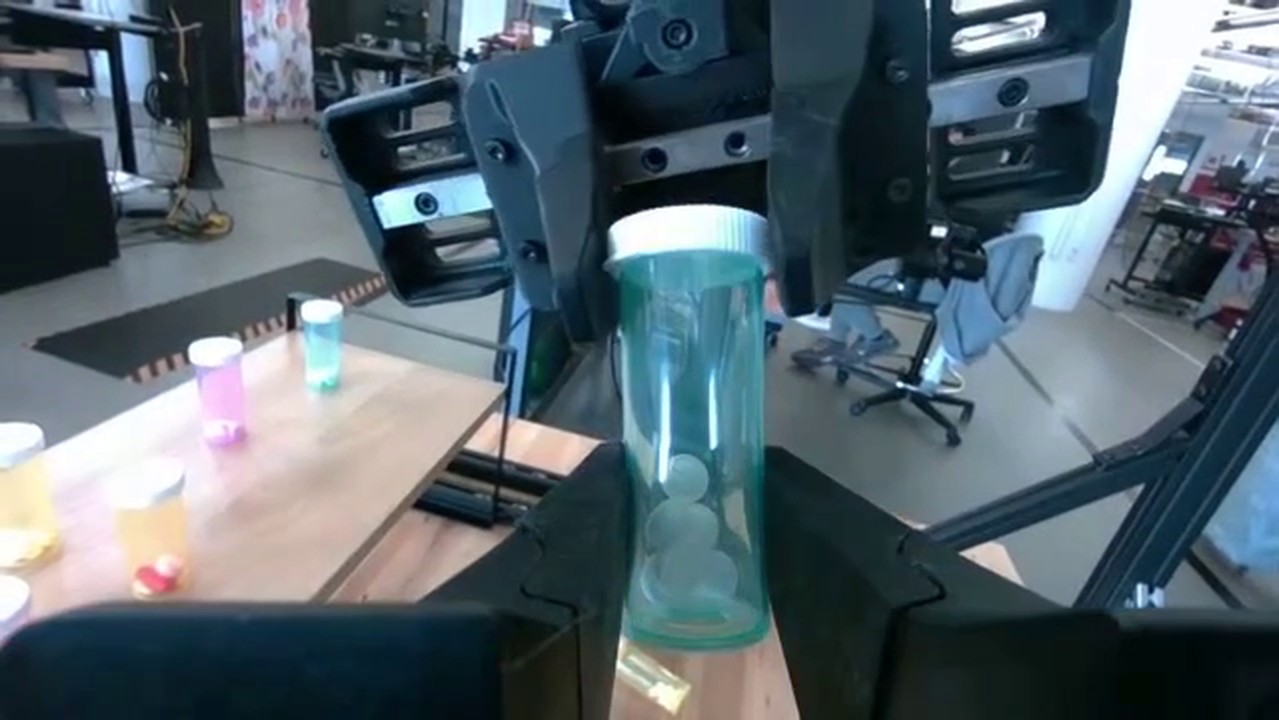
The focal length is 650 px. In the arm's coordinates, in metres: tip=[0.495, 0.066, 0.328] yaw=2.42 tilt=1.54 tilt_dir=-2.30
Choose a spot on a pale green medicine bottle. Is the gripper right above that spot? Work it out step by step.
Pale green medicine bottle: at (688, 433)
Where the gripper would land: (703, 477)
Error right in the picture ≈ -0.005 m
Error up in the picture ≈ -0.008 m (measured in the arm's xy plane; from this camera angle, the point appears above the landing spot)
Picture right, in the arm's axes = (cos(yaw), sin(yaw)) = (cos(2.42), sin(2.42)) = (-0.751, 0.661)
Picture up, in the arm's axes = (-sin(yaw), cos(yaw)) = (-0.661, -0.751)
Move = error right · picture right + error up · picture up = -0.005 · (-0.751, 0.661) + (-0.008) · (-0.661, -0.751) = (0.009, 0.003) m
New position = tip + move = (0.495, 0.066) + (0.009, 0.003) = (0.504, 0.069) m
Distance to move = √(0.009² + 0.003²) = 0.009 m
Lined up (within 0.02 m)? 0.009 < 0.02, so yes
